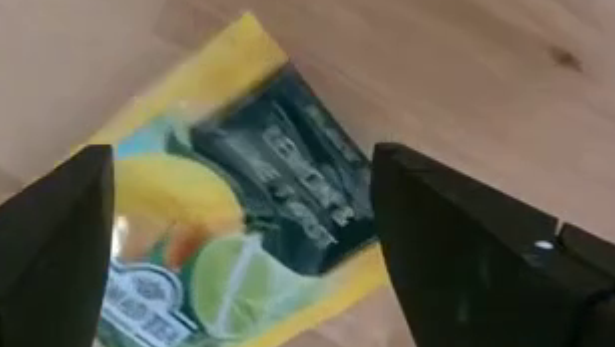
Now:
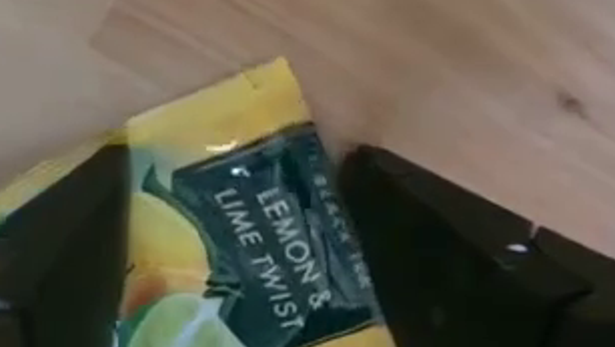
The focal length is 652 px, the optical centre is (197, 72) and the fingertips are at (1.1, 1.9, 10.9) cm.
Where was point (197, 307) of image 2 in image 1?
[241, 245]
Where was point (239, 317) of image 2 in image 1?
[280, 246]
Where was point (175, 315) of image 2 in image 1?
[224, 255]
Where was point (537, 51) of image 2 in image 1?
[528, 12]
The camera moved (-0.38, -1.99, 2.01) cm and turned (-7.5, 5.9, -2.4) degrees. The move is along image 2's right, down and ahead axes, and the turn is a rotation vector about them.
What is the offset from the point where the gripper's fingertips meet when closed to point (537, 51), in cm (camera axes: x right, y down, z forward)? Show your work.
In image 1: (528, 12)
Lens distortion: small
Corrected for the turn = (528, 12) rotated by (7.5, -5.9, 2.4) degrees = (457, -59)
Shift in y = -59 - 51 = -110 px
Pixels from centre = -59 - 72 = -131 px
Depth = (focal length * move down - pixels from centre * move ahead) / shift = (652 * (-1.99) - (-131) * 2.01) / (-110) = (-1297.48 - (-263.31)) / (-110) = -1034.17 / (-110) = 9.4 cm
Right of the camera = (x - centre x) * depth / focal length = (537 - 197) * 9.4 / 652 = 4.9 cm
Down from the camera = (y - centre y) * depth / focal length = (51 - 72) * 9.4 / 652 = -0.3 cm
Offset = (right, down, depth) - fingertips = (4.9, -0.3, 9.4) - (1.1, 1.9, 10.9) = (3.8, -2.2, -1.5) cm
Would closing now pinch that exact spot? no
